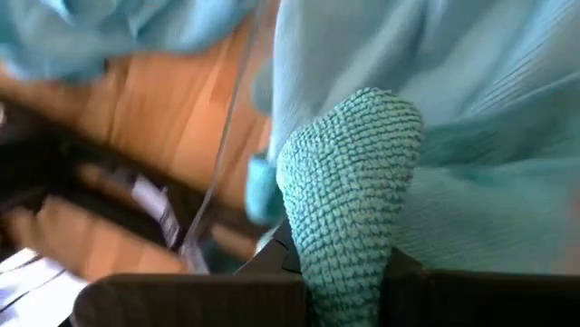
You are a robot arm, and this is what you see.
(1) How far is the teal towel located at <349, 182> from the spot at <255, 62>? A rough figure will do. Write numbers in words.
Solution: Twenty-one centimetres.
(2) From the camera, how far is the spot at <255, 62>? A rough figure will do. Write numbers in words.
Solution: Twenty-four centimetres.
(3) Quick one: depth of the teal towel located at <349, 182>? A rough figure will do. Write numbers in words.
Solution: Six centimetres.
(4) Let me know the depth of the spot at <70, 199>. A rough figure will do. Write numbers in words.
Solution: Twenty-nine centimetres.
